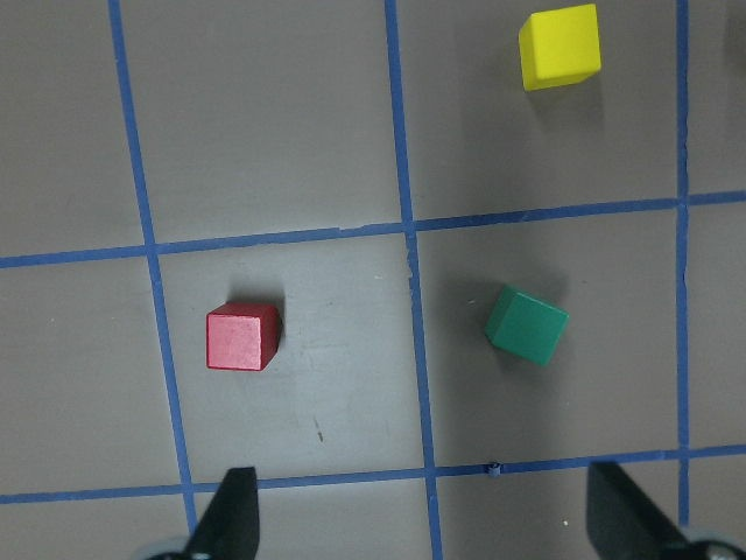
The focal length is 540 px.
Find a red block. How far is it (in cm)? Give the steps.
Position in the image: (241, 329)
Opposite edges: (206, 336), (278, 336)
Size in pixels = 278 - 206 = 72 px
Real size ≈ 6.4 cm
Distance = focal length × real size / size in pixels = 540 × 6.4 / 72 = 48.0 cm
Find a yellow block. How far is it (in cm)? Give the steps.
Position in the image: (557, 40)
Opposite edges: (519, 53), (598, 41)
Size in pixels = √((598 - 519)² + (53 - 41)²) = 80 px
Real size ≈ 5.9 cm
Distance = focal length × real size / size in pixels = 540 × 5.9 / 80 = 39.8 cm
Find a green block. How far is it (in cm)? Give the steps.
Position in the image: (525, 326)
Opposite edges: (513, 353), (538, 298)
Size in pixels = √((538 - 513)² + (353 - 298)²) = 60 px
Real size ≈ 4.9 cm
Distance = focal length × real size / size in pixels = 540 × 4.9 / 60 = 44.1 cm
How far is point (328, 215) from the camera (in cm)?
48.7
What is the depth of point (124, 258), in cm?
50.0
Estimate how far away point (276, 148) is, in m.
0.479
